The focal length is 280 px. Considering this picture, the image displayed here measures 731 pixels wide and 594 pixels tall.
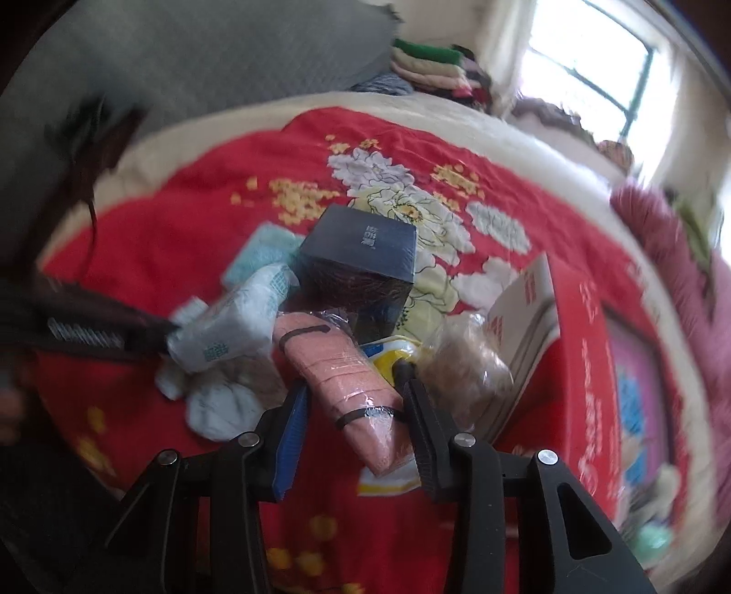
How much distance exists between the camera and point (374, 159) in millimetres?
413

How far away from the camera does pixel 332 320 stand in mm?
156

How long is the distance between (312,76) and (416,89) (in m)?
0.93

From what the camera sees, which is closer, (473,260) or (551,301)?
(551,301)

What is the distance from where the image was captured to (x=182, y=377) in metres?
0.14

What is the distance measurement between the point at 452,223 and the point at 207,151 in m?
0.36

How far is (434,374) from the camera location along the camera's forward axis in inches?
5.71

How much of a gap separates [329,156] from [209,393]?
1.290 ft

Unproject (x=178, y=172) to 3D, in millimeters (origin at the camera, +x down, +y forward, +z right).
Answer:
(-194, 296, -251)

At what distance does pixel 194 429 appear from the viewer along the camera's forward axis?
0.13m

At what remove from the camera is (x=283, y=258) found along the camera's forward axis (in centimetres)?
20.2

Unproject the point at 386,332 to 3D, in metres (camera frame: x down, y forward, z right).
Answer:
(0.013, 0.188, 0.017)

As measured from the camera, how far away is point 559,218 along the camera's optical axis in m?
0.42

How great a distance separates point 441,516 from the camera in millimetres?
128

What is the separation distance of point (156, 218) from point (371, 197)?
25.4 centimetres

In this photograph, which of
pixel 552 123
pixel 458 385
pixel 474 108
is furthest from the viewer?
pixel 552 123

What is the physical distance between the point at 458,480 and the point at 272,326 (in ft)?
0.35

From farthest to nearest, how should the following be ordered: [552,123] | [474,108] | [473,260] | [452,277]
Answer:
[552,123] → [474,108] → [473,260] → [452,277]

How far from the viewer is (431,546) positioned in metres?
0.12

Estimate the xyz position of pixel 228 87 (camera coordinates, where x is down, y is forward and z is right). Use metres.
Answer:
(-0.596, 0.503, -0.347)

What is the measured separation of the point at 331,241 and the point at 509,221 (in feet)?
1.06

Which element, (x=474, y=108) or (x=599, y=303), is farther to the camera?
(x=474, y=108)

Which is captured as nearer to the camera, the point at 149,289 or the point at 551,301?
the point at 551,301
